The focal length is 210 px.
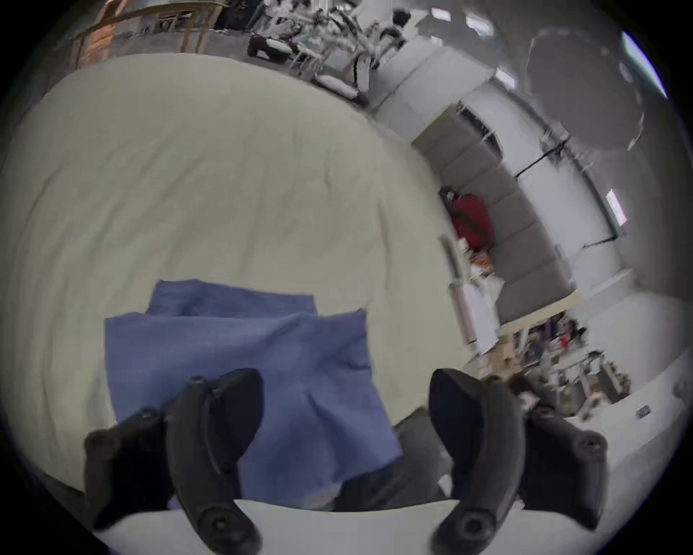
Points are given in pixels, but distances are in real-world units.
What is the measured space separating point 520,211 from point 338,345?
2.970 ft

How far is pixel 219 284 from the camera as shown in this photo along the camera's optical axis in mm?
165

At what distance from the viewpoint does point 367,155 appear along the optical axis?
513 millimetres

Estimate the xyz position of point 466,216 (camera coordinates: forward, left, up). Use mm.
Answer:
(699, -471, 240)

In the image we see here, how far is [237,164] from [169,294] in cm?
19.4

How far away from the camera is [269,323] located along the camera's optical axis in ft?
0.570

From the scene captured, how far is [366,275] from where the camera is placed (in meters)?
0.298

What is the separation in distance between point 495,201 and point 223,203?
967mm

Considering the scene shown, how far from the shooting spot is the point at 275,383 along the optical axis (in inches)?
6.38

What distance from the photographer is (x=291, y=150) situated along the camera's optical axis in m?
0.312

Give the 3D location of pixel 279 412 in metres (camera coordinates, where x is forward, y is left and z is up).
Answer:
(0.152, 0.060, -0.119)

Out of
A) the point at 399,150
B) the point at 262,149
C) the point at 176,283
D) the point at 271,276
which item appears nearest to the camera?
the point at 176,283

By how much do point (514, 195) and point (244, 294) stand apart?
99.6 cm

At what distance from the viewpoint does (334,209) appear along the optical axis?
31.2 cm

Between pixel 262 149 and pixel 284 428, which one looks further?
pixel 262 149

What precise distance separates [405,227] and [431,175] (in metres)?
0.673

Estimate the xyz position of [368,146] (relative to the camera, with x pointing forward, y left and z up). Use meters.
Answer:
(0.556, -0.067, 0.411)

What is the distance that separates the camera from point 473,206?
70.2 cm

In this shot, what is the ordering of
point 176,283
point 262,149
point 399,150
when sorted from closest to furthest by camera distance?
1. point 176,283
2. point 262,149
3. point 399,150

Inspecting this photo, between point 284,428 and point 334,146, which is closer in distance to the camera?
point 284,428

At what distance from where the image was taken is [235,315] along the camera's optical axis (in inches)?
6.51

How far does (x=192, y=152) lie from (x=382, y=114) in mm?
3348
